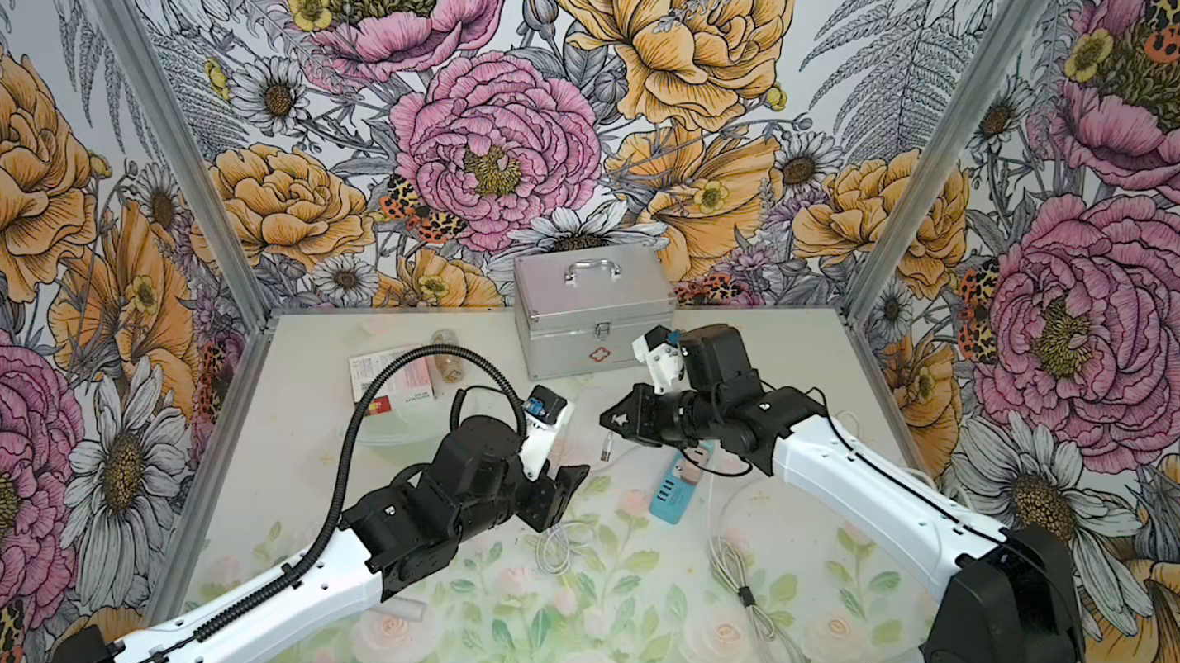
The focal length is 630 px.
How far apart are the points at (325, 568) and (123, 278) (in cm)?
61.0
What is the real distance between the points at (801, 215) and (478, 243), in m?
0.575
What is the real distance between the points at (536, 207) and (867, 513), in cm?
75.1
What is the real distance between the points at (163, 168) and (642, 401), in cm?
80.9
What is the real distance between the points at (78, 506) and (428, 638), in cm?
47.2
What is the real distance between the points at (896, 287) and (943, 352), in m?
0.180
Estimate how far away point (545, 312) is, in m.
1.015
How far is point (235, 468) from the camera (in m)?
1.028
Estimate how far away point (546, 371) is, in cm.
113.9
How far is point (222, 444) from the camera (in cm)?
108.6
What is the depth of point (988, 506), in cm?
92.6
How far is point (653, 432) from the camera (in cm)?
74.5
